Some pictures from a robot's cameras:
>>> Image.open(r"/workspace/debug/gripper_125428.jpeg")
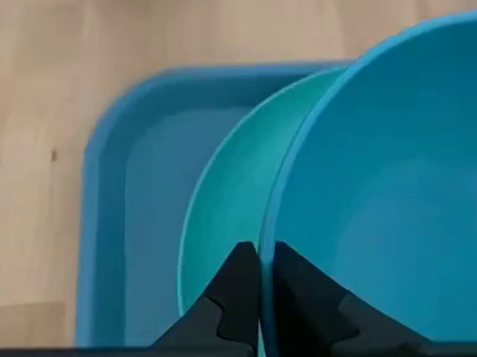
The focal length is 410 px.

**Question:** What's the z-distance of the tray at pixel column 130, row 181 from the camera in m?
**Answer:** Around 0.229 m.

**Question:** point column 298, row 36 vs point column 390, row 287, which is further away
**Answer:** Point column 298, row 36.

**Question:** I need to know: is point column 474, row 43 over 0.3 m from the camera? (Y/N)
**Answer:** N.

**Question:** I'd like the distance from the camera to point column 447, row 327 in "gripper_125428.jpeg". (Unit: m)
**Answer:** Around 0.137 m.

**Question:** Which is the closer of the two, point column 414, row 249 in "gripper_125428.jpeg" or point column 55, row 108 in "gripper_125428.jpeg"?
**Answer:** Point column 414, row 249 in "gripper_125428.jpeg".

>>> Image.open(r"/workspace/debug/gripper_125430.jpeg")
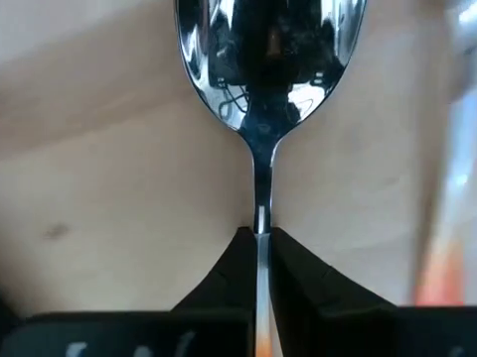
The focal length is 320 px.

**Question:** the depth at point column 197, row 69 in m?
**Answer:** Around 0.088 m.

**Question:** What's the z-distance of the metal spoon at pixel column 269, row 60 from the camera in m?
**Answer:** Around 0.087 m.

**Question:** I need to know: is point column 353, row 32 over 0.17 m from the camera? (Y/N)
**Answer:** N.

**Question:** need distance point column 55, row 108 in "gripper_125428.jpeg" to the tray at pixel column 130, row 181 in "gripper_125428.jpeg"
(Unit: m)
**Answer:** Around 0.067 m.

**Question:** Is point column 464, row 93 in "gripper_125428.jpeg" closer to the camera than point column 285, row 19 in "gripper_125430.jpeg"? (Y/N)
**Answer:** N.

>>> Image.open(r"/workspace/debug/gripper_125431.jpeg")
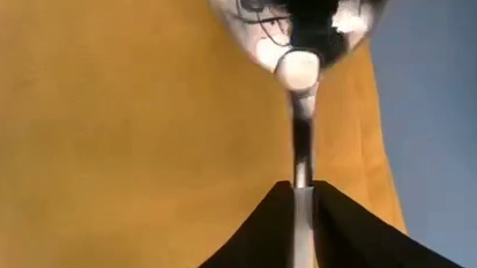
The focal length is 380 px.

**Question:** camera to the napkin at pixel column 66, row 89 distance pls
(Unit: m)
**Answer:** Around 0.100 m.

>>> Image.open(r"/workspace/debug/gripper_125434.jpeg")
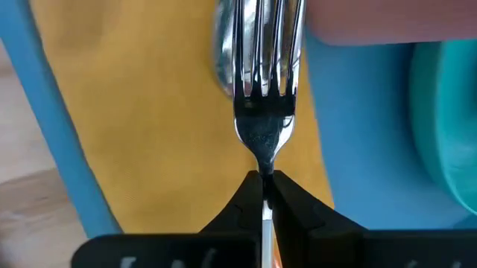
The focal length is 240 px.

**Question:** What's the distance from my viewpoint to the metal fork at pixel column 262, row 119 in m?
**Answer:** Around 0.101 m.

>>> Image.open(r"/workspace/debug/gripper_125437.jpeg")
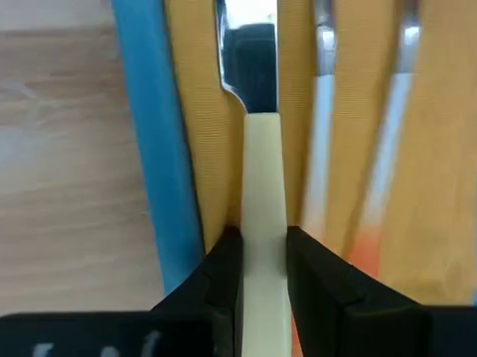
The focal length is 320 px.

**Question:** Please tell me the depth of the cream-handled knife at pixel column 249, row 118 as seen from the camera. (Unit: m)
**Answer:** Around 0.102 m.

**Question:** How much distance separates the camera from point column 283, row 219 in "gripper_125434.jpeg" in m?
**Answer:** Around 0.078 m.

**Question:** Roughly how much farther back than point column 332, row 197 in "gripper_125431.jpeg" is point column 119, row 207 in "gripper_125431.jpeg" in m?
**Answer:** Around 0.022 m.

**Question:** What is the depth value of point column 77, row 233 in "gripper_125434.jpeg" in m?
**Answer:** Around 0.120 m.

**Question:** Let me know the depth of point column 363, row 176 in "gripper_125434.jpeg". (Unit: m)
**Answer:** Around 0.190 m.

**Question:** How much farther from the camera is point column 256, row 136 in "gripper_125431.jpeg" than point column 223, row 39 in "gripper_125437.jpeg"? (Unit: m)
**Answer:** 0.023 m.

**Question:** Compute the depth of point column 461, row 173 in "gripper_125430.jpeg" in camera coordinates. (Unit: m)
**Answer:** Around 0.111 m.

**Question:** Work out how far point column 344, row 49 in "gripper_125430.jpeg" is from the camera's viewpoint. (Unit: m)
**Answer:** Around 0.088 m.

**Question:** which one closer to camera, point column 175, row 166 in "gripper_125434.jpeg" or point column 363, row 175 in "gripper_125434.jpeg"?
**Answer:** Point column 175, row 166 in "gripper_125434.jpeg".

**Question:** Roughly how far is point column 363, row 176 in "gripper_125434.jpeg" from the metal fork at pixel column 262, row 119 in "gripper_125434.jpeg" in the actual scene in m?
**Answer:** Around 0.131 m.

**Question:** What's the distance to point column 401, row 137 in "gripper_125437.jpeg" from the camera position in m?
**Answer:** Around 0.124 m.

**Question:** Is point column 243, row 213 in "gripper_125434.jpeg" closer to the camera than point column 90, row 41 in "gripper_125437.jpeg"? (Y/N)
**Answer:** Y.

